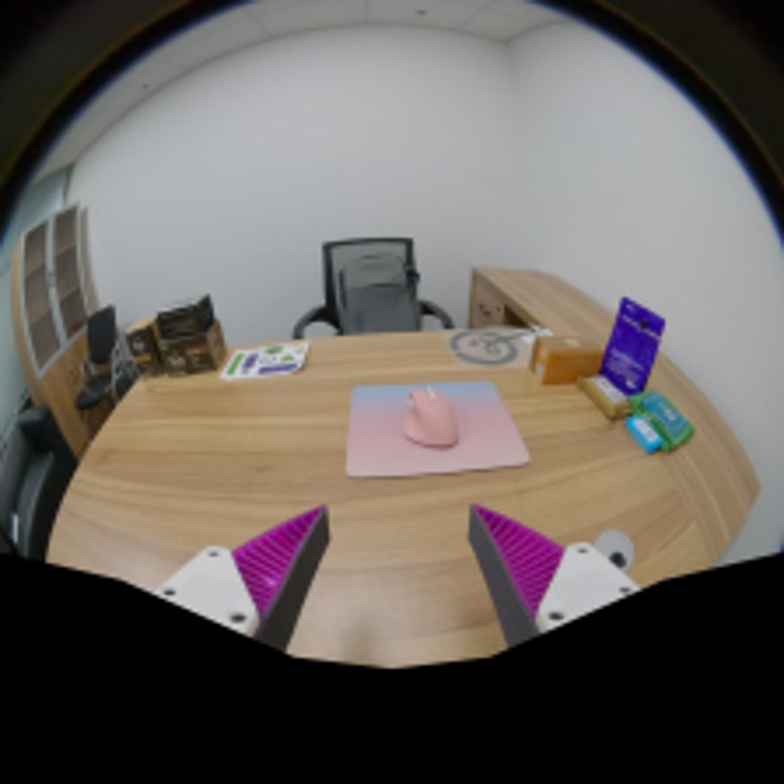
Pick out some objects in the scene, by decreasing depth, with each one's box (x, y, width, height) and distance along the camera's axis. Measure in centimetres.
1. wooden cabinet: [469, 273, 67, 56], 125.7 cm
2. black office chair: [294, 238, 161, 102], 122.8 cm
3. white printed paper: [220, 343, 88, 39], 66.1 cm
4. brown cardboard box: [158, 318, 70, 60], 59.0 cm
5. brown cardboard box: [126, 315, 38, 63], 55.7 cm
6. orange box: [532, 336, 74, 49], 52.2 cm
7. blue small packet: [598, 298, 67, 98], 48.4 cm
8. pink blue mouse pad: [346, 382, 182, 94], 43.5 cm
9. pink computer mouse: [402, 388, 56, 60], 43.3 cm
10. blue small packet: [626, 416, 36, 39], 39.1 cm

